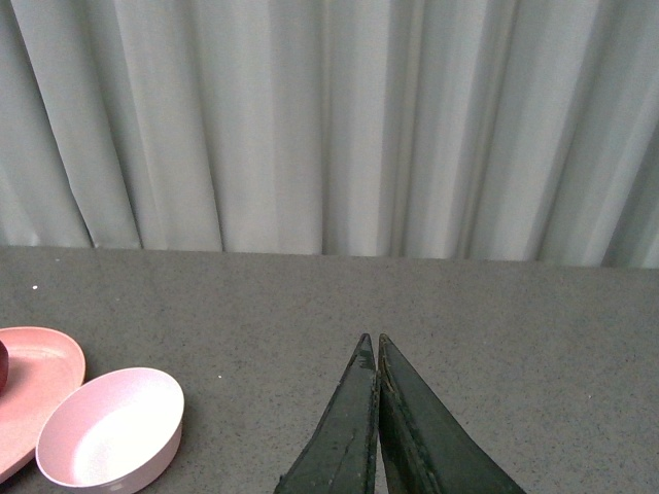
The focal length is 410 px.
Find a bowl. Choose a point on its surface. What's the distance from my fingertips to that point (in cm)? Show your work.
Where the fingertips would meet: pixel (362, 344), depth: about 10.0 cm
Bowl: pixel (111, 428), depth: about 39.2 cm
Ahead = object depth - fingertip depth = 39.2 - 10.0 = 29.2 cm
Right of the fingertips: about -21.9 cm
Down from the fingertips: about 14.8 cm
Total distance = sqrt(ahead^2 + right^2 + down^2) = sqrt(29.2^2 + (-21.9)^2 + 14.8^2) = 39.4 cm
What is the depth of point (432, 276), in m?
0.656
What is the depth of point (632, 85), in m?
0.564
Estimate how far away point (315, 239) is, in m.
0.701
